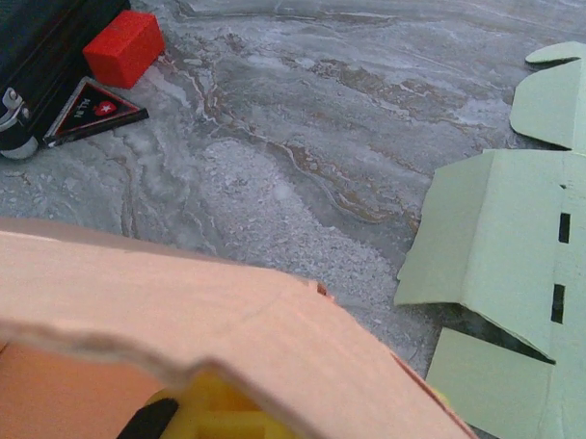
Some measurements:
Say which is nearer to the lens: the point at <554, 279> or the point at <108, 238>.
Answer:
point at <554, 279>
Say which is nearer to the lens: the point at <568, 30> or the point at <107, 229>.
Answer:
point at <107, 229>
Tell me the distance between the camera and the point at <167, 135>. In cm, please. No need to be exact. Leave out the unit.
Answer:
26
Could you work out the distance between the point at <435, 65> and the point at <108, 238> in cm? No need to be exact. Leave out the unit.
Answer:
27
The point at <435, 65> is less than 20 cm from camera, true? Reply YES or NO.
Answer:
NO.
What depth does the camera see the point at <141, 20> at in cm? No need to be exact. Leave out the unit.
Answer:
29
